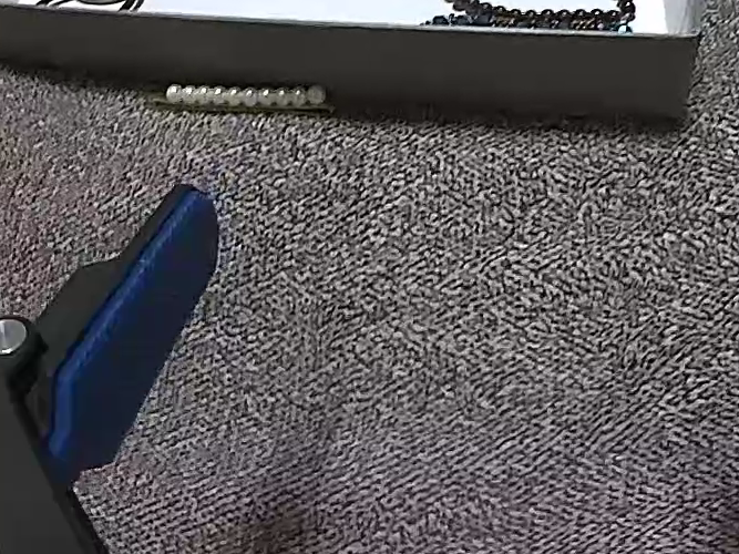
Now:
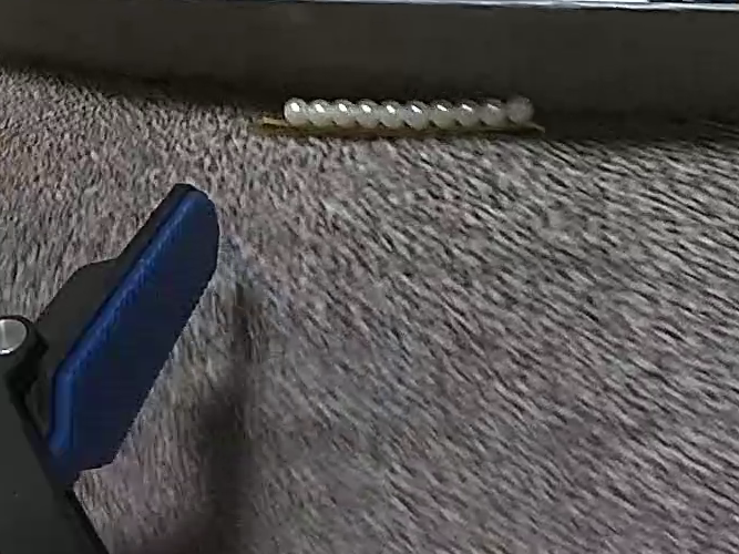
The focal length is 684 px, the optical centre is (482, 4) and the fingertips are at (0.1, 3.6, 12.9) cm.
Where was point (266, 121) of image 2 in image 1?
[156, 100]
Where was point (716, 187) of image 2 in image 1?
[443, 154]
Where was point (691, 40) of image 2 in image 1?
[444, 51]
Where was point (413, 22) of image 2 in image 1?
[260, 36]
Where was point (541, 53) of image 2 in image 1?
[340, 59]
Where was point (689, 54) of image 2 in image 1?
[442, 62]
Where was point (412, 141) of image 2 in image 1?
[247, 114]
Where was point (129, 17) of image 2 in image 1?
[69, 27]
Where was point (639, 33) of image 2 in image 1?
[408, 46]
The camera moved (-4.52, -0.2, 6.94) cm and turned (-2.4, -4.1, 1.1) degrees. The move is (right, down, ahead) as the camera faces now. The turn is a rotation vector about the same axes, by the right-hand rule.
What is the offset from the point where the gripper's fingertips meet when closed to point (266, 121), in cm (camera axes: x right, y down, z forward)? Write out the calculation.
In image 1: (156, 100)
Lens distortion: too large to triangulate
Depth by eye ≈ 15.4 cm
Right of the camera ≈ -5.1 cm
Down from the camera ≈ 2.8 cm
Offset = (right, down, depth) - fingertips = (-5.1, 2.8, 15.4) - (0.1, 3.6, 12.9) = (-5.2, -0.8, 2.5) cm
Between the fingers? no
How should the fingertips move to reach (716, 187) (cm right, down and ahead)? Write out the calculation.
In image 1: (443, 154)
Lens distortion: too large to triangulate
Depth by eye ≈ 13.4 cm
Right of the camera ≈ 4.9 cm
Down from the camera ≈ 3.9 cm
Offset = (right, down, depth) - fingertips = (4.9, 3.9, 13.4) - (0.1, 3.6, 12.9) = (4.8, 0.3, 0.5) cm
Between the fingers? maybe
